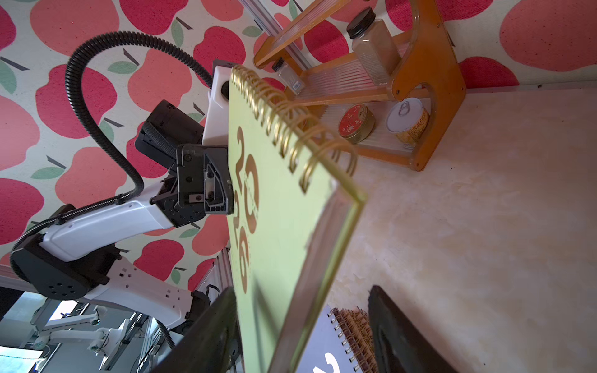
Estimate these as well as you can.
What's the depth of point [420, 210] in this frame? Use a full sentence.
The distance between the lens and point [420, 210] is 367 mm.
Please tell me whether point [543, 325] or point [119, 186] is farther from the camera. Use a full sentence.
In terms of distance to the camera, between point [543, 325] and point [119, 186] the larger belongs to point [119, 186].
how far is point [148, 310] from point [420, 210] in real life
Use a full sentence.
In the real scene, point [420, 210] and point [148, 310] are separated by 561 mm, point to point.
Which is farther away in this picture, point [195, 340] or point [451, 21]? Use a full sentence.
Of the two, point [195, 340] and point [451, 21], the farther is point [451, 21].
Taking 710 mm as the threshold, is point [102, 258] beyond it from the camera?
No
How far is point [148, 310] from where the picture was taken? Use a full sentence.
The picture puts point [148, 310] at a depth of 427 mm.
